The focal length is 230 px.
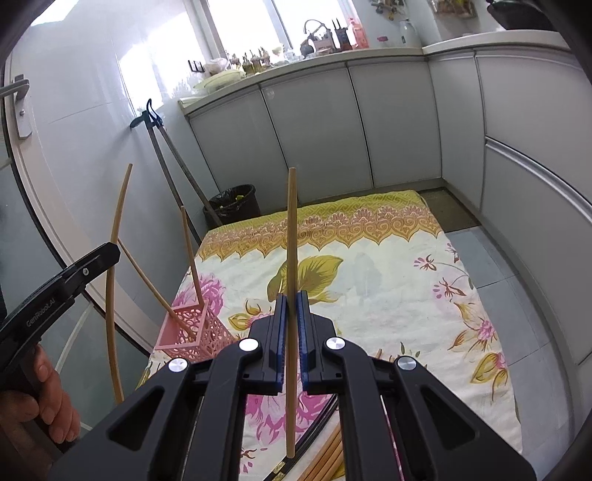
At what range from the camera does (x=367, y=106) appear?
856mm

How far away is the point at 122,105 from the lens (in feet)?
1.761

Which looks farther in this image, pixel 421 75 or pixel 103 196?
pixel 421 75

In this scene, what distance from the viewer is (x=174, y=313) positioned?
0.297m

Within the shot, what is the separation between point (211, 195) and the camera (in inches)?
43.65

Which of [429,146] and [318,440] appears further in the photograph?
[429,146]

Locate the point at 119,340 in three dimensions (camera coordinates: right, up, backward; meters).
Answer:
(-0.404, -0.224, -0.388)

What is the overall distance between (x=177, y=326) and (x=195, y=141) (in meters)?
1.020

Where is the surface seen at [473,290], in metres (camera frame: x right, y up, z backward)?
(0.290, -0.072, -0.273)

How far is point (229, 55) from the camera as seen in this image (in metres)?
1.171

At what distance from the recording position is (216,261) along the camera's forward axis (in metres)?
0.538

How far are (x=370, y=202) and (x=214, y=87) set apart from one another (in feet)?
3.669

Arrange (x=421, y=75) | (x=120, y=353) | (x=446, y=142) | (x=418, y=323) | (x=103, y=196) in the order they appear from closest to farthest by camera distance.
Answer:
(x=418, y=323)
(x=120, y=353)
(x=103, y=196)
(x=421, y=75)
(x=446, y=142)

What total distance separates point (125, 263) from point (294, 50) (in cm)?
162.9

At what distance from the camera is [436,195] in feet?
3.413

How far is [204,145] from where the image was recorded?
1.033 m

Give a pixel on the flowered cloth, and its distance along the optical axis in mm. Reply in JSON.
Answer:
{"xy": [388, 281], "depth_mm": 351}

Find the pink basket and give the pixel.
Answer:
(192,335)

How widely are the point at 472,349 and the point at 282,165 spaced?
1058 mm
